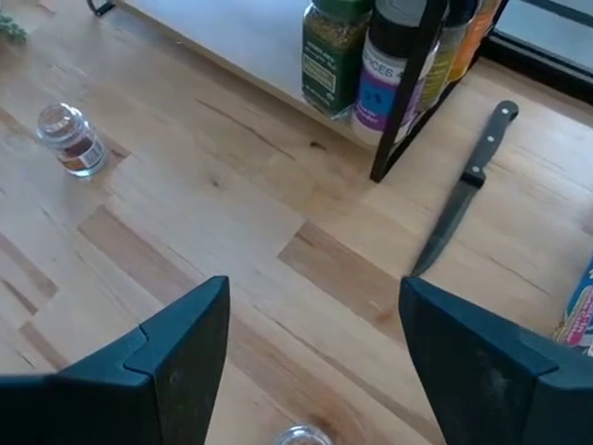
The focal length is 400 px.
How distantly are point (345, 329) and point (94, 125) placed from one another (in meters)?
0.316

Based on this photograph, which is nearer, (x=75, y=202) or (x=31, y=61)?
(x=75, y=202)

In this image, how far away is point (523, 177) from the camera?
37.0cm

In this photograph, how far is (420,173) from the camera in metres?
0.372

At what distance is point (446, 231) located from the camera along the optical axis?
343 millimetres

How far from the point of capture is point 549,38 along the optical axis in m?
0.427

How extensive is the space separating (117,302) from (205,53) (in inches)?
9.80

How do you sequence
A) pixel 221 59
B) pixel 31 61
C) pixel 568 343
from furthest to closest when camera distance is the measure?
pixel 31 61, pixel 221 59, pixel 568 343

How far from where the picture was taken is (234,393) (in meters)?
0.287

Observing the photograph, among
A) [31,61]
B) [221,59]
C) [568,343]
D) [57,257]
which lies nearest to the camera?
[568,343]

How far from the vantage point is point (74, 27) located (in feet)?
1.518

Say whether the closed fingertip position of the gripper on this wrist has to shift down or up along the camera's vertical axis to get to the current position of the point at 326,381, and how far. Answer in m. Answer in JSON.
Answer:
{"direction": "down", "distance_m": 0.097}

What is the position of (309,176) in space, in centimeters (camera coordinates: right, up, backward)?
(1.2, 4.3, -37.1)

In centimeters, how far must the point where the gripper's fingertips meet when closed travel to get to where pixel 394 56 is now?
19.5

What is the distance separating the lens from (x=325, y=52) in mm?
290

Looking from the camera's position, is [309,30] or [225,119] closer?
[309,30]

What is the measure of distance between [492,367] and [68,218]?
371 mm

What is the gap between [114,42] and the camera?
1.479 ft

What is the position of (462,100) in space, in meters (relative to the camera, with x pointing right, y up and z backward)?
(0.168, 0.123, -0.411)

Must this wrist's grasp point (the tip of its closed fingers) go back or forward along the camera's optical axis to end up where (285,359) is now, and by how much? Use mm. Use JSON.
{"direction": "forward", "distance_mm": 189}

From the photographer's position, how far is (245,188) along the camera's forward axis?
14.34 inches

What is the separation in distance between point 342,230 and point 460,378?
269 mm

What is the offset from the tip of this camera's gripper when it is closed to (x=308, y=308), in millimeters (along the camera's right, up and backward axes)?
(3, -49, -206)

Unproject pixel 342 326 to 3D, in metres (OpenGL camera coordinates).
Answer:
(0.035, -0.080, -0.309)

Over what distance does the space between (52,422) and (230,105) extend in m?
0.401

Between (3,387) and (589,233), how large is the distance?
414mm

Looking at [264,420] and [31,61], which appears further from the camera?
[31,61]
